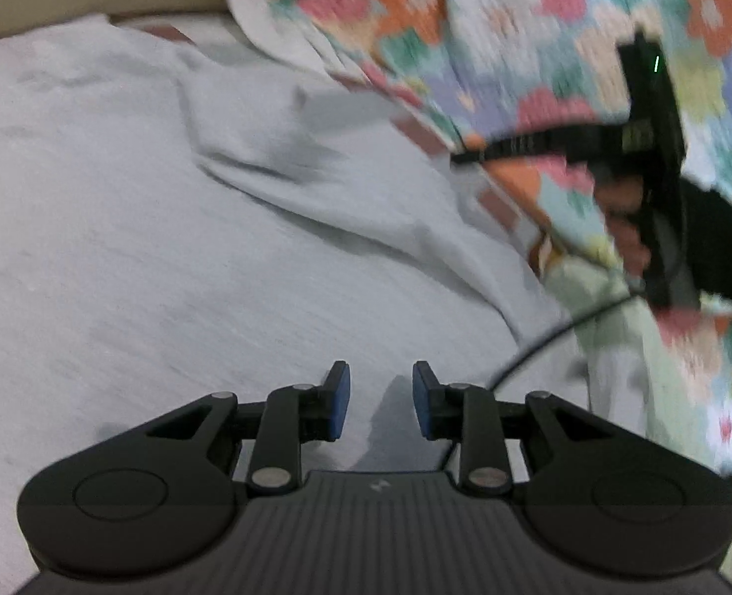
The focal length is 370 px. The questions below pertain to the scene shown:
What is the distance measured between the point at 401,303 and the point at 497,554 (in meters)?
0.182

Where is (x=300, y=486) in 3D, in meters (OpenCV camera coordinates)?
(-0.013, 0.036, 0.063)

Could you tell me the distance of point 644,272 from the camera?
7.74 inches

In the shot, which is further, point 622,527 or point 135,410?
point 135,410

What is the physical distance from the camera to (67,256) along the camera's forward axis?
127mm

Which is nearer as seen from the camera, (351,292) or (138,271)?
(138,271)

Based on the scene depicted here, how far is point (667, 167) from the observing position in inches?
5.75

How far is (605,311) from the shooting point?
0.324 meters

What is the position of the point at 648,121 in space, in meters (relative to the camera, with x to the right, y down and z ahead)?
(0.162, -0.100, 0.146)

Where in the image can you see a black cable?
(547, 340)

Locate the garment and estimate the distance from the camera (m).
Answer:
[185, 256], 0.163 m

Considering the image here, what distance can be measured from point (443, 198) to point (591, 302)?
0.190m

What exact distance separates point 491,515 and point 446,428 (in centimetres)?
4.9

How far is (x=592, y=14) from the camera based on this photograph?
0.320 meters

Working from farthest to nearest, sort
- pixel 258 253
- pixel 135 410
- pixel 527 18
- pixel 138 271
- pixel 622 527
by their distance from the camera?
pixel 527 18
pixel 258 253
pixel 138 271
pixel 135 410
pixel 622 527

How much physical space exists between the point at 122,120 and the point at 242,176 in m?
0.093

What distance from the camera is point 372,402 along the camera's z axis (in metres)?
0.173

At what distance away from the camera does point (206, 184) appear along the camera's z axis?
19.0 cm

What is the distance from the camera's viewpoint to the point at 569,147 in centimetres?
17.3
